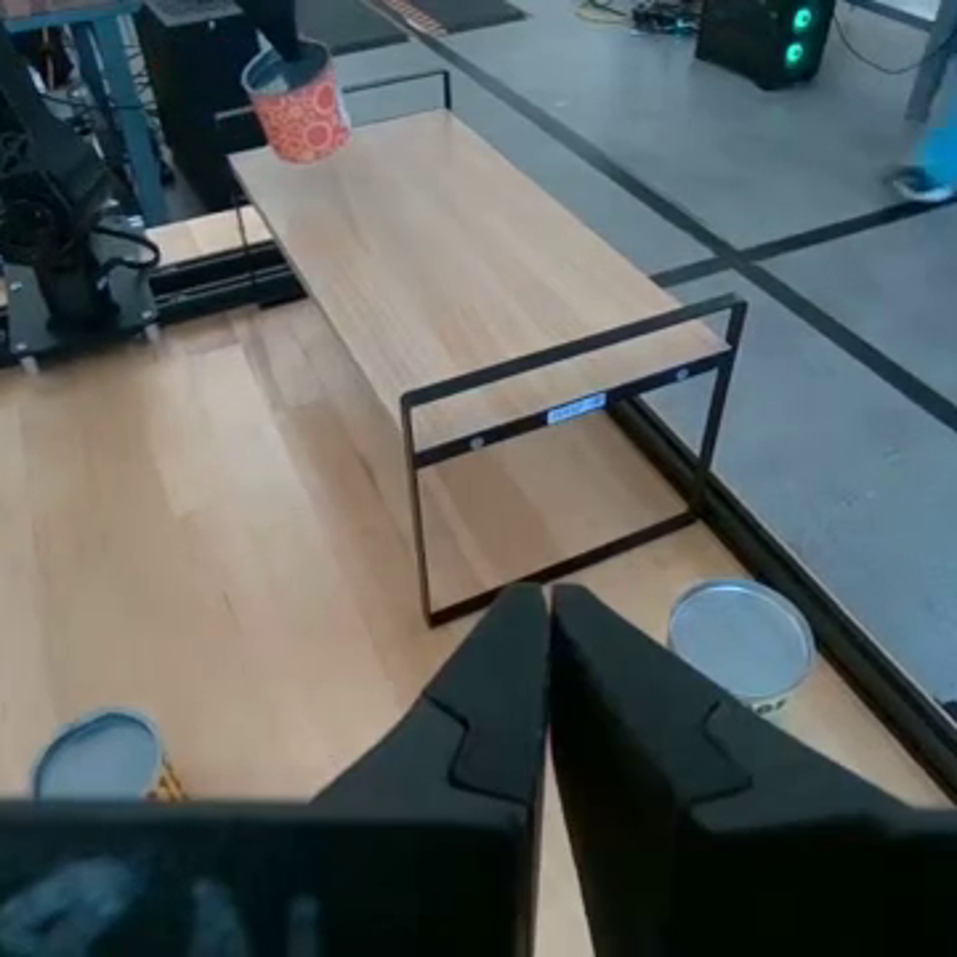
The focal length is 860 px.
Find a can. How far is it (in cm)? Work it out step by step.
Location: (740, 647)
Edge pixels: (684, 594), (806, 678)
Apparent size = sqrt((806 - 684)^2 + (678 - 594)^2) = 148 px
Actual size: about 6.8 cm
Distance from the camera = focal length * actual size / apparent size = 860 * 6.8 / 148 = 39.5 cm
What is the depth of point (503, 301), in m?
0.533
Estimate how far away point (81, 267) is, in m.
0.732
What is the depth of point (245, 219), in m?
0.921
